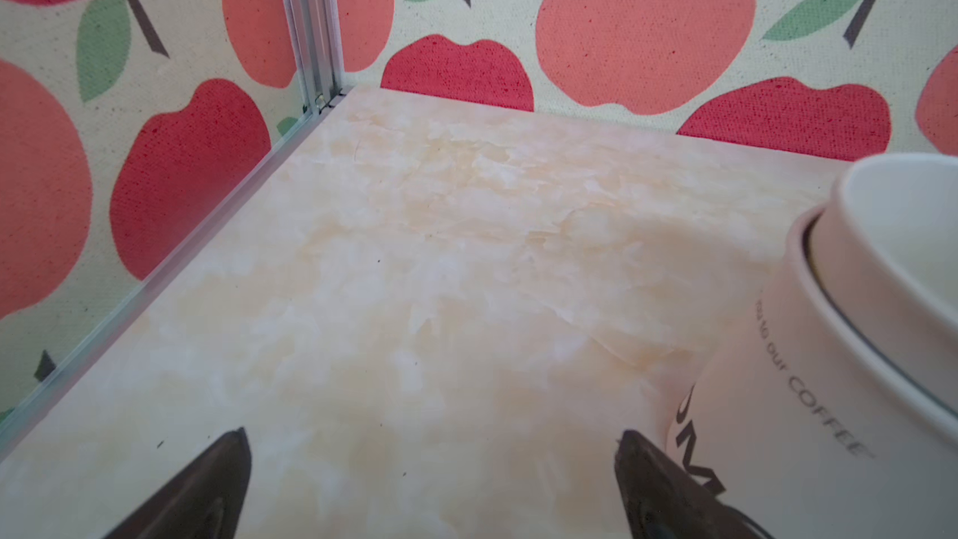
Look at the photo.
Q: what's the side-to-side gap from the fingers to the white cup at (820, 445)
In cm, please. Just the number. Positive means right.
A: 10.0
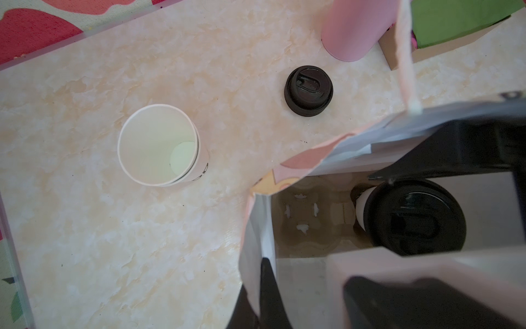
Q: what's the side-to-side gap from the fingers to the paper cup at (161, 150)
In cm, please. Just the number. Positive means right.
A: -14.8
